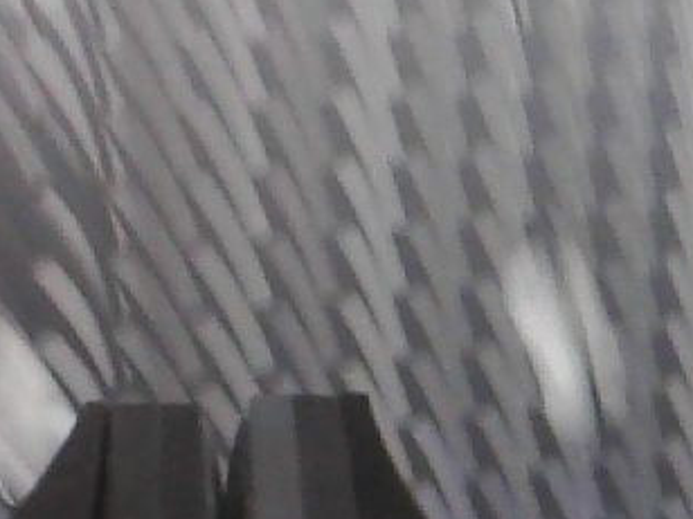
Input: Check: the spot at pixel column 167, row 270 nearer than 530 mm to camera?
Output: yes
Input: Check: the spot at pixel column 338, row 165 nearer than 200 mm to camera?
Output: no
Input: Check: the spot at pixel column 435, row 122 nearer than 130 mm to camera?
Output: no
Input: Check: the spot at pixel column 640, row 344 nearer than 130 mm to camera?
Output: no
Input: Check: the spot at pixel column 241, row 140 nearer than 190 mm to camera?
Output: no
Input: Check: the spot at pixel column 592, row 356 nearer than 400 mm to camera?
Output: yes
